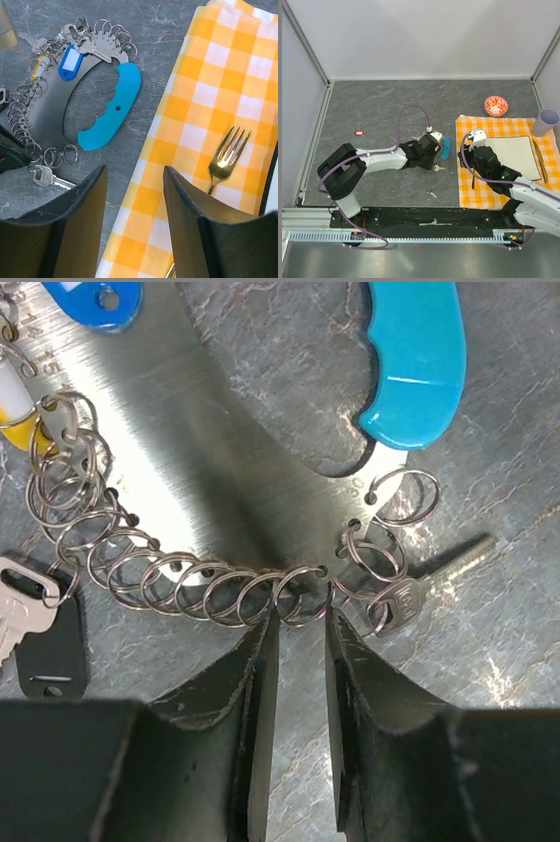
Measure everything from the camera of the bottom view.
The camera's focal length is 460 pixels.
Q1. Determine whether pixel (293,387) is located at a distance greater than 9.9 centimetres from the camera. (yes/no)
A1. yes

